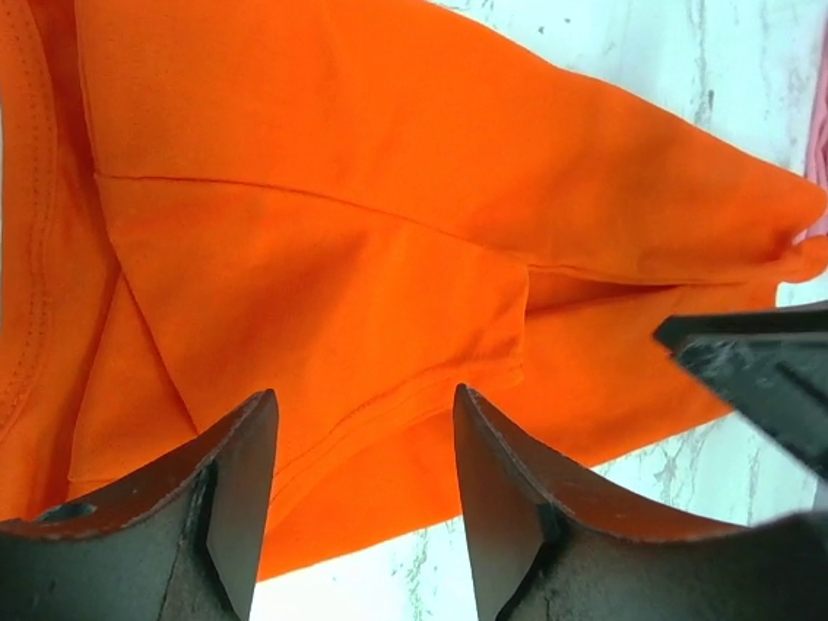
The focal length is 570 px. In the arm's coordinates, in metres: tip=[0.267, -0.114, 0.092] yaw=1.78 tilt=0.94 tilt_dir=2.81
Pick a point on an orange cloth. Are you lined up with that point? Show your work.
Orange cloth: at (320, 192)
Spot straight below the gripper: (261, 369)
Gap right in the image ≈ 0.022 m
Gap up in the image ≈ 0.062 m
Image right, in the arm's axes = (cos(yaw), sin(yaw)) = (cos(1.78), sin(1.78)) = (-0.208, 0.978)
Image up, in the arm's axes = (-sin(yaw), cos(yaw)) = (-0.978, -0.208)
Move = gap right · image right + gap up · image up = 0.022 · (-0.208, 0.978) + 0.062 · (-0.978, -0.208) = (-0.065, 0.009) m
Target = tip + move = (0.267, -0.114) + (-0.065, 0.009) = (0.202, -0.105) m
Distance to move = √((-0.065)² + 0.009²) = 0.066 m
Lined up (within 0.02 m)? 0.066 ≥ 0.02, so no
